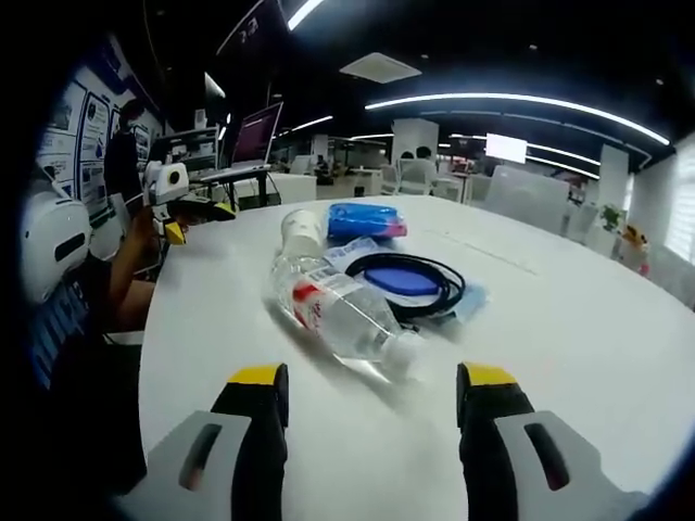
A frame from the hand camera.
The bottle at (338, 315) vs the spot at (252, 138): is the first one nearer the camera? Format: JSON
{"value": true}
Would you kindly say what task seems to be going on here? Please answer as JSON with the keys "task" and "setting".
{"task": "using a gripper to approach or pick up items on a table", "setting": "open-plan office"}
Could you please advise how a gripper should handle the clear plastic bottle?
Grip its body gently, without crushing it.
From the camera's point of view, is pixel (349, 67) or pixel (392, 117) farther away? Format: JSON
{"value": "pixel (392, 117)"}
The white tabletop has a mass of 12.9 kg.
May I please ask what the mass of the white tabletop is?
12.9 kg
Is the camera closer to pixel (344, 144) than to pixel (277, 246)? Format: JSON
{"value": false}
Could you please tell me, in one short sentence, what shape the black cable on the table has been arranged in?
The black cable is coiled into a rounded loop.
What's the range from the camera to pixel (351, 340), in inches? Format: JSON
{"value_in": 6.3}
